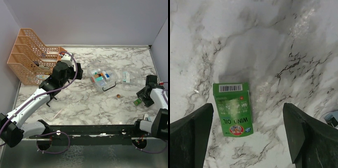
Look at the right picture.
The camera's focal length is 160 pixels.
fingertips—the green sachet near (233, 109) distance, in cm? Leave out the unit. 2
